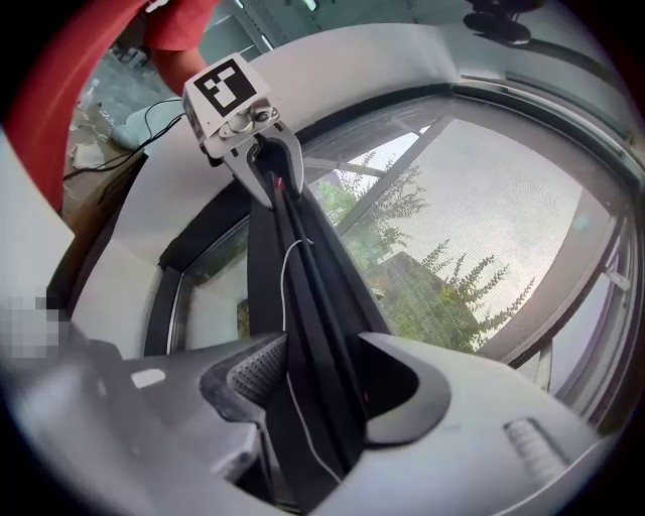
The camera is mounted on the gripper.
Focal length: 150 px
Query: Let me check the distance from the bar at (301,301) to the point at (183,247).
Result: 66.7 centimeters
Query: Who's closer to the camera, the point at (412,133) or the bar at (301,301)?
Result: the bar at (301,301)
Query: How far is it from the point at (269,142) over to the point at (333,162)?
Result: 33.0 centimeters
Query: i need the depth for the point at (333,162)
Result: 44.4 centimeters
Query: Let me know the depth of the point at (221,265).
Result: 61.1 centimeters
